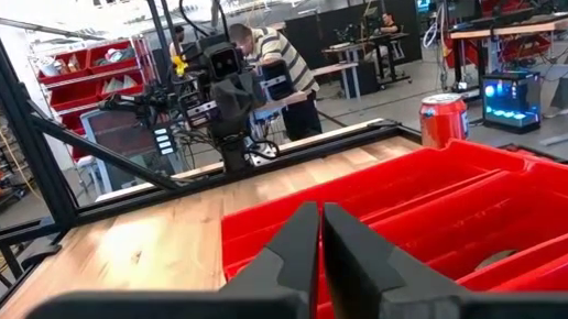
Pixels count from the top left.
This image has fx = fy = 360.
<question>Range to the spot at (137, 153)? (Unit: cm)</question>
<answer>236.9 cm.</answer>
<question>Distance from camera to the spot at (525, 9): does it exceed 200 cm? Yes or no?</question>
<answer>Yes.</answer>
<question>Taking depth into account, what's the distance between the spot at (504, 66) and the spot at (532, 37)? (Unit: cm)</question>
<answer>38.0 cm.</answer>
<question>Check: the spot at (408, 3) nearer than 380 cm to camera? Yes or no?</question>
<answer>No.</answer>
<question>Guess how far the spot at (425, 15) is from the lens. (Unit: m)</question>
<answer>5.717 m.</answer>
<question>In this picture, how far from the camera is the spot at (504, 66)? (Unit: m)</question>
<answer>3.508 m.</answer>
